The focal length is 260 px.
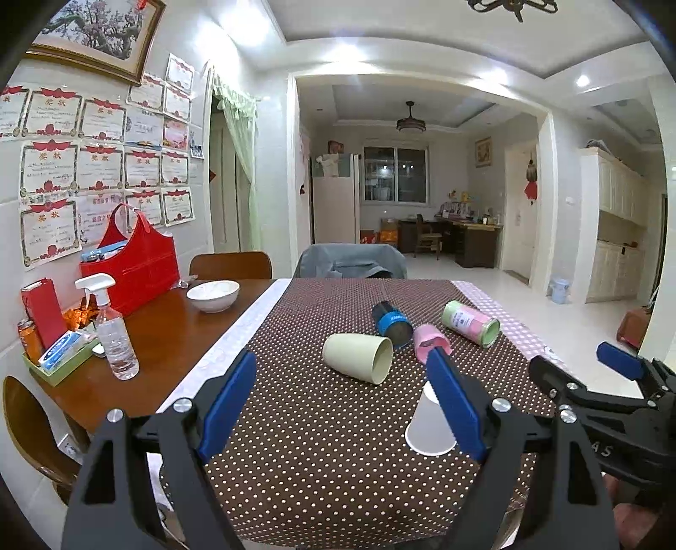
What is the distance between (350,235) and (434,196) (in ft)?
7.543

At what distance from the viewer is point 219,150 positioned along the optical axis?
2142 mm

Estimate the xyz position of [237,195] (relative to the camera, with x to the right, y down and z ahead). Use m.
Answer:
(-1.018, -0.871, 2.342)

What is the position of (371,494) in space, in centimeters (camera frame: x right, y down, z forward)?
(3.4, 23.2, 21.6)

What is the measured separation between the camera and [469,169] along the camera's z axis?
4.663 m

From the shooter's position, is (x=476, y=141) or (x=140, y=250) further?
(x=476, y=141)

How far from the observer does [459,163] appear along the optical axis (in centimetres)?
475.4

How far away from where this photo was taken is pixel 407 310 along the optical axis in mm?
697

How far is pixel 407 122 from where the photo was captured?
3.363 metres

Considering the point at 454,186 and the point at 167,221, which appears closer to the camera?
the point at 167,221

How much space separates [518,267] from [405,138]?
3.389 meters

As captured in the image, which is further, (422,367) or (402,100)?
(402,100)

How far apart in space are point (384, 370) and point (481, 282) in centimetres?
333.9

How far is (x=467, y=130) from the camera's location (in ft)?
13.502

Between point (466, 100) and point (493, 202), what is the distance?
186.6 centimetres

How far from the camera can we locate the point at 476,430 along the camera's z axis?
69mm

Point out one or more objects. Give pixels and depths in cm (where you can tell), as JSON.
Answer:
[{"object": "green-pink tin", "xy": [470, 318], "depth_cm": 51.2}, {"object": "pink cup", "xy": [428, 341], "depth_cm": 45.6}, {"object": "pale green cup", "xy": [358, 358], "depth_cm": 39.6}, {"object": "blue can", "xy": [391, 324], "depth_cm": 50.7}, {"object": "white bowl", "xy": [213, 295]}, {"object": "red bag", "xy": [131, 267], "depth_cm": 67.3}]

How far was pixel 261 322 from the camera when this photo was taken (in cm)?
63.8
